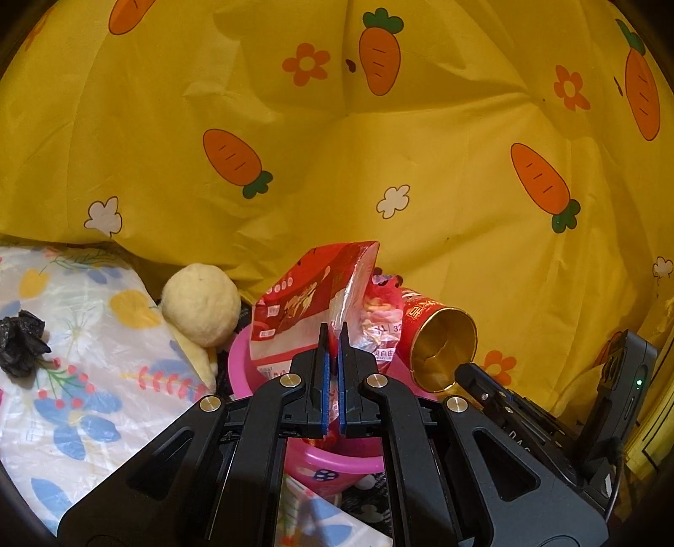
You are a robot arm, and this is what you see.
### What's the camera depth reading for the cup at (438, 341)? Report lengths in mm. A rough figure will do.
197

### Depth to the red snack bag at (312, 307), please. Report lengths in mm. A rough figure will do.
145

### Based on this photo, what's the distance between the red snack bag at (312, 307) and the cream plush ball at (200, 305)? Report lengths in mm. A rough figure will do.
283

### Going by depth from the camera, is point (465, 156) the nearer one relative to point (267, 419)?
No.

### Which is at a greater distance from the camera, point (230, 434) or the cream plush ball at (200, 305)?
cream plush ball at (200, 305)

### Does point (225, 182) sit beyond the 250 mm mark from the camera?
Yes.

### Give me the depth of point (247, 86). Report lengths in mm. A rough figure will do.
345

### The cup at (438, 341) is how far from point (247, 86)? Report lengths in mm. A rough figure will do.
469

